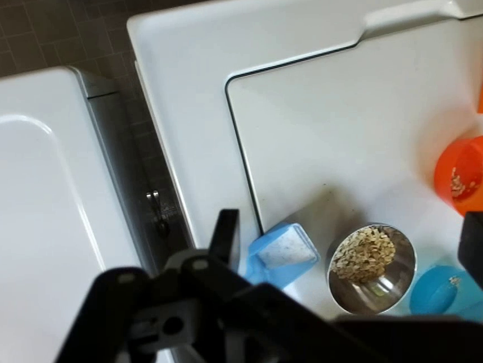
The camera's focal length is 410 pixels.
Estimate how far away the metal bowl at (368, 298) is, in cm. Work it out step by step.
Real span ~ 11.8 cm
Edges: (330, 292), (412, 246)
Span in pixels = sqrt((412 - 330)**2 + (292 - 246)**2) = 94 px
Depth = focal length * real span / span in pixels = 410 * 11.8 / 94 = 51.5 cm
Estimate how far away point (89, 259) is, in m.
0.46
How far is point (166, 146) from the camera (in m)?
0.46
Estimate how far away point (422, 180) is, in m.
0.57
